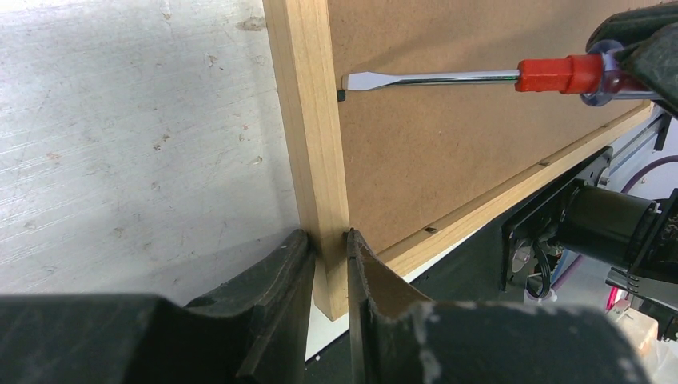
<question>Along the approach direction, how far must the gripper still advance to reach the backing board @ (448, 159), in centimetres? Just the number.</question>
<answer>5.5</answer>
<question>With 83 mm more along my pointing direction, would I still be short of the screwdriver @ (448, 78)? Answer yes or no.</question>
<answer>no</answer>
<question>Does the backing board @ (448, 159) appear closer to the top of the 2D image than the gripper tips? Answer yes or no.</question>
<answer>yes</answer>
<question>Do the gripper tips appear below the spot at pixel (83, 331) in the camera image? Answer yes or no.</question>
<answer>no</answer>
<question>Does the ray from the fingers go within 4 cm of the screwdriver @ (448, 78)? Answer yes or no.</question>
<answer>no</answer>
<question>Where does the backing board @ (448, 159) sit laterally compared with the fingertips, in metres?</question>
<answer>right 0.066</answer>
